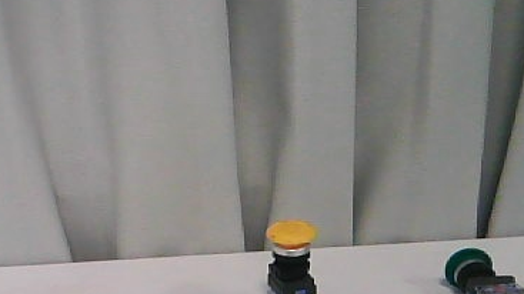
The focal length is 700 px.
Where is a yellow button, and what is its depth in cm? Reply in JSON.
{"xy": [287, 233], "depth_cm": 53.0}
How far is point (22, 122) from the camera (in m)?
0.636
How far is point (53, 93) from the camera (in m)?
0.641
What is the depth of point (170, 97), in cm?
61.7
